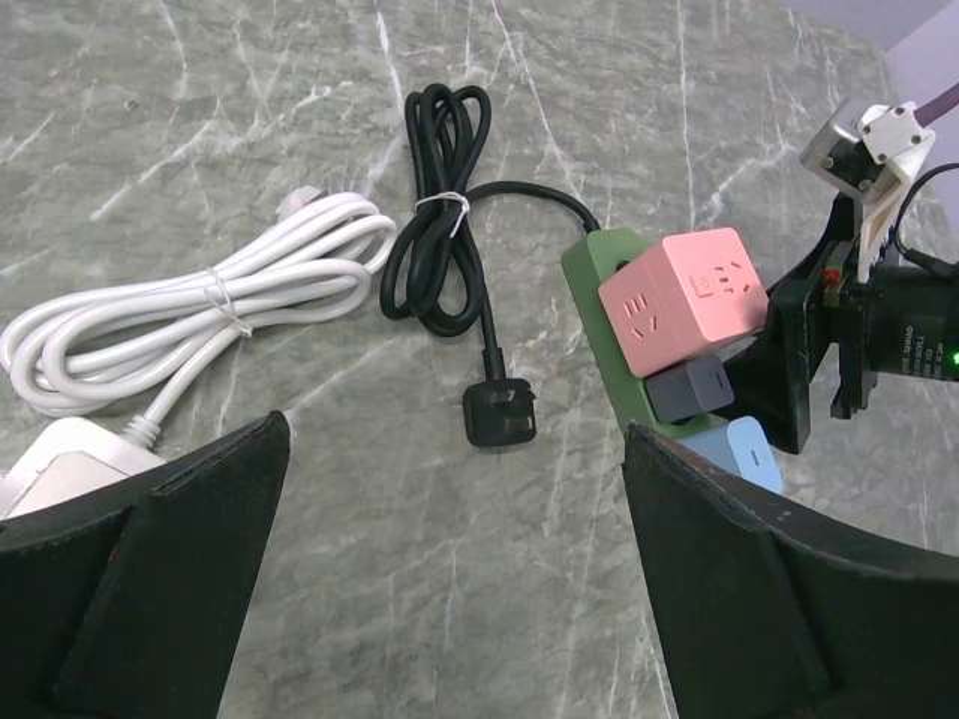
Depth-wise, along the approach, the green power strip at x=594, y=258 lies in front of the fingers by 196 millimeters.
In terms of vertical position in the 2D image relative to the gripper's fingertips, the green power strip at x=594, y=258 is further up.
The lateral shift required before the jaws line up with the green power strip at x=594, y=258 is 74 millimeters to the right.
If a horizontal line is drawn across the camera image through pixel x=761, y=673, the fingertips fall above it.
